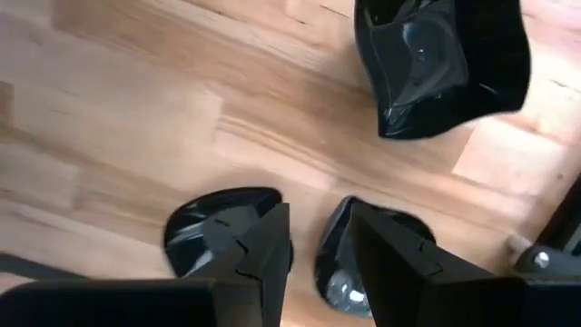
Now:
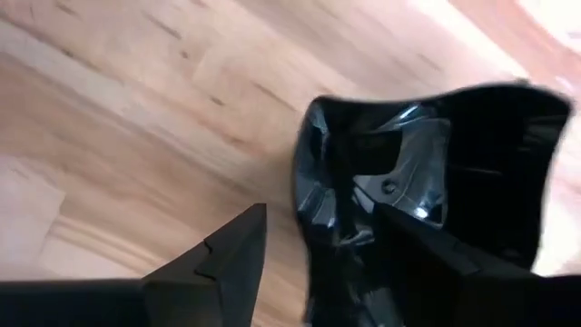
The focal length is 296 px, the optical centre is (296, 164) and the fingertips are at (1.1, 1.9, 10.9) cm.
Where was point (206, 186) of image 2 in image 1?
[302, 80]
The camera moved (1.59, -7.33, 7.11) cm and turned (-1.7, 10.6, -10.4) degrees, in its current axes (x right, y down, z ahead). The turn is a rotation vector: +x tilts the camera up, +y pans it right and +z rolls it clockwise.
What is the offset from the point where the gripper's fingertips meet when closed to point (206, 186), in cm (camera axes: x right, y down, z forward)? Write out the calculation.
Match in image 1: (302, 80)
Lens distortion: small
Corrected for the turn = (302, 80) rotated by (1.7, -10.6, 10.4) degrees = (263, 67)
Parallax in y = 67 − 186 = -119 px
Pixels from centre = 67 − 164 = -97 px
Depth = (focal length × move down − pixels from centre × move ahead) ÷ parallax = (296 × (-7.33) − (-97) × 7.11) ÷ (-119) = (-2169.68 − (-689.67)) ÷ (-119) = -1480.01 ÷ (-119) = 12.4 cm
Right of the camera = (x − centre x) × depth ÷ focal length = (206 − 296) × 12.4 ÷ 296 = -3.8 cm
Down from the camera = (y − centre y) × depth ÷ focal length = (186 − 164) × 12.4 ÷ 296 = 0.9 cm
Offset = (right, down, depth) − fingertips = (-3.8, 0.9, 12.4) − (1.1, 1.9, 10.9) = (-4.9, -1.0, 1.5) cm
Between the fingers? no
